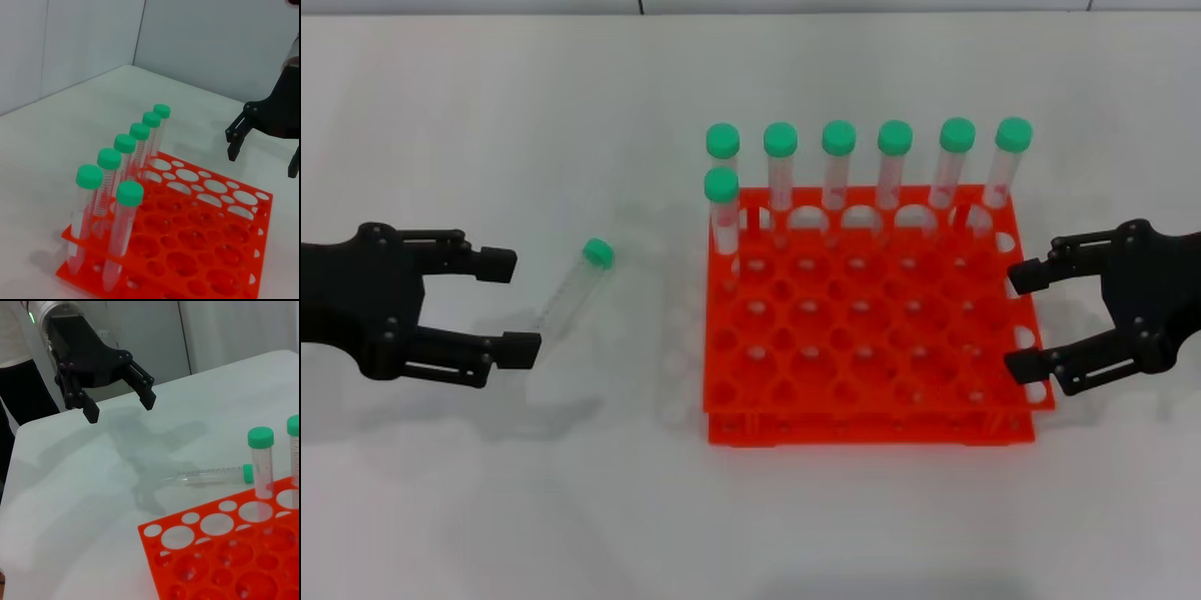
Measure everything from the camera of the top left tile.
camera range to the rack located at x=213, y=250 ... 35.3 cm
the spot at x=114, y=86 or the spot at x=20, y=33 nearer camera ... the spot at x=20, y=33
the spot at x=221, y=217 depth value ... 40.3 cm
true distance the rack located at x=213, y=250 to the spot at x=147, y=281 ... 6.7 cm
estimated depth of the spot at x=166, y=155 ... 48.5 cm
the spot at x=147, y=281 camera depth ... 33.8 cm
